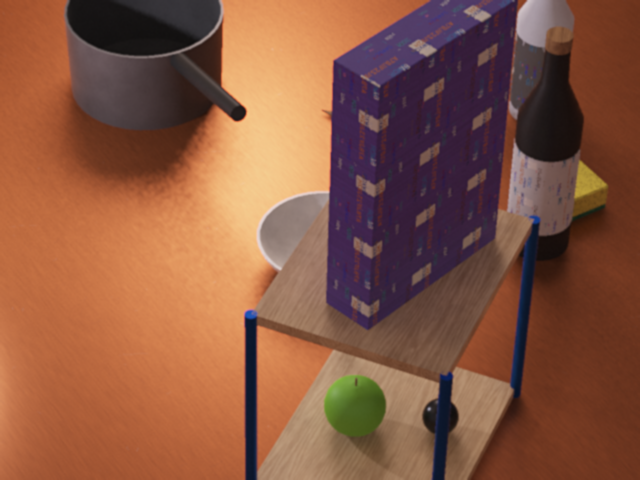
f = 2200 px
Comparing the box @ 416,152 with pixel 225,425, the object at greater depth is pixel 225,425.
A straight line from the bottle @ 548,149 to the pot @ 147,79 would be 53 centimetres long.
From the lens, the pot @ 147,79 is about 271 centimetres away.
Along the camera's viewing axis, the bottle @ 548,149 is 248 centimetres out.
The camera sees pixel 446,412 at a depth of 211 centimetres.
